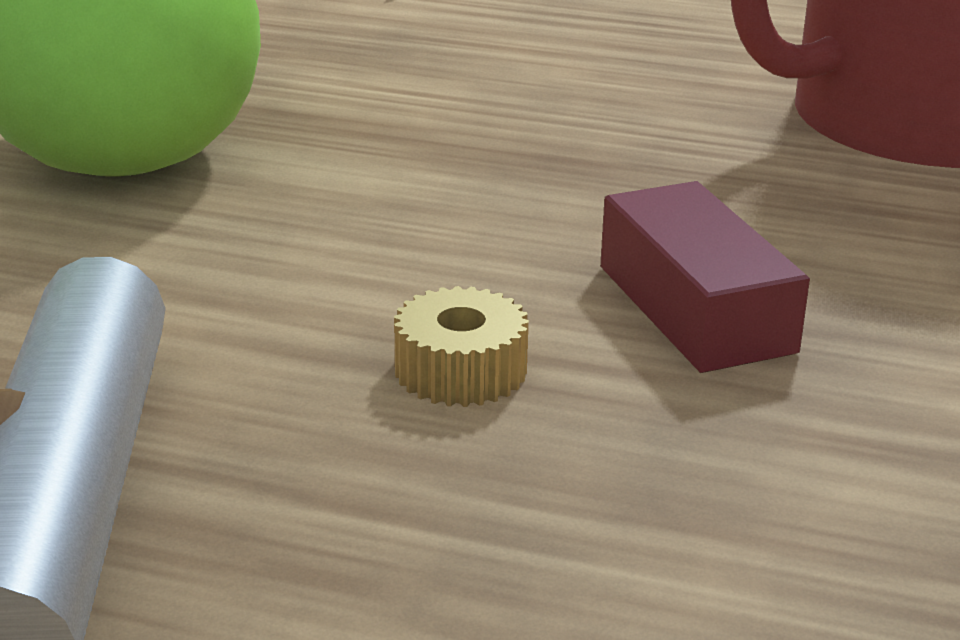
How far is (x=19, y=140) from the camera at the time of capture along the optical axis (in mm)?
416

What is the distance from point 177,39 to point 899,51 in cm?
19.8

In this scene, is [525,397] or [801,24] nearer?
[525,397]

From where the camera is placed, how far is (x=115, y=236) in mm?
408

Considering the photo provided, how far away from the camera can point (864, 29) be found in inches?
17.58

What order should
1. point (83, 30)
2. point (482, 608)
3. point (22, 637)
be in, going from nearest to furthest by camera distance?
point (22, 637)
point (482, 608)
point (83, 30)

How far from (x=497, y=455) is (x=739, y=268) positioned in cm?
7.3

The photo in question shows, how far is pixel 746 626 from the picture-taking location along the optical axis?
282mm

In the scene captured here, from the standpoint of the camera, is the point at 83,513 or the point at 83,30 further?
the point at 83,30

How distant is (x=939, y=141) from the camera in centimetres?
45.0

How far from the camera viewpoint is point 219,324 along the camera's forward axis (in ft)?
1.216

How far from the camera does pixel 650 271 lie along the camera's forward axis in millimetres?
369

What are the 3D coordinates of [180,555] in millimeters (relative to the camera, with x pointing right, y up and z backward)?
(-56, -44, -297)

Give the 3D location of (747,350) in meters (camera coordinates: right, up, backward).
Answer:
(0.060, -0.007, -0.356)

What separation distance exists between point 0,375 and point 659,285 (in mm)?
150

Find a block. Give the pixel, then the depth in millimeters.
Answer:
[703,276], 351 millimeters

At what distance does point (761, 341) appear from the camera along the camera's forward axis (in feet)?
1.169

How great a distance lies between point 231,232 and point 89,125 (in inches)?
1.76
